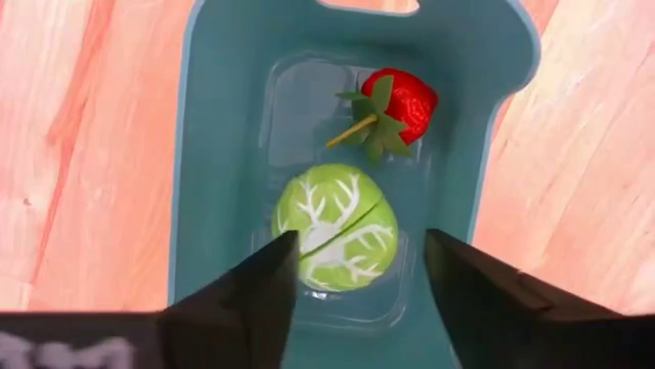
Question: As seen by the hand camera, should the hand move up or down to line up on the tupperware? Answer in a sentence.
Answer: Aiming the end effector at the tupperware requires, in the camera image, a move up.

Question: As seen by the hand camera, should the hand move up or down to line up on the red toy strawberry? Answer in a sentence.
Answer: Aiming the end effector at the red toy strawberry requires, in the camera image, a move up.

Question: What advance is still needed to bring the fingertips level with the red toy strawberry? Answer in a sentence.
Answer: The fingertips would come level with the red toy strawberry after a forward move of 4.5 centimetres.

